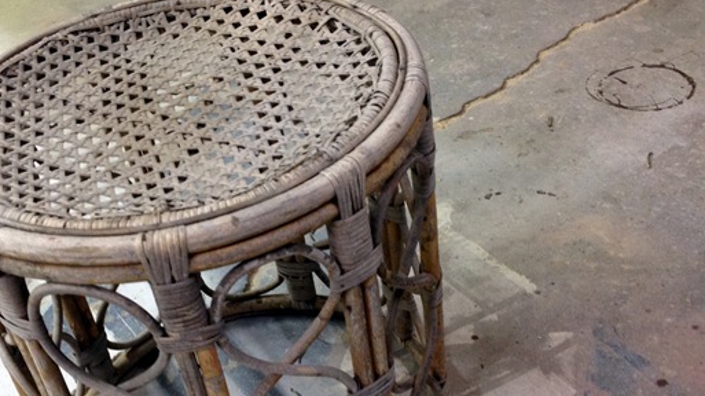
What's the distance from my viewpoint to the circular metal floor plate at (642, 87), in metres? The range from the camera to the circular metal floor plate at (642, 87) is 1.748 meters.
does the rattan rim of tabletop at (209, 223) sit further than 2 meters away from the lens No
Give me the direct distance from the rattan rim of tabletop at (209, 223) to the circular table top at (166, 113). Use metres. As the crow flies, the rattan rim of tabletop at (209, 223) to the circular table top at (166, 113) is 0.219 meters.
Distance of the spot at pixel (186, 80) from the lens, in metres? From the viewpoint of this photo, the spot at pixel (186, 80) is 1.149 meters away.
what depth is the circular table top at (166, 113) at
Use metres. The camera is separated from the circular table top at (166, 113) by 1.113 meters.
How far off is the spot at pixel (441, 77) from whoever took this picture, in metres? The camera sees the spot at pixel (441, 77) at a depth of 1.868 meters.
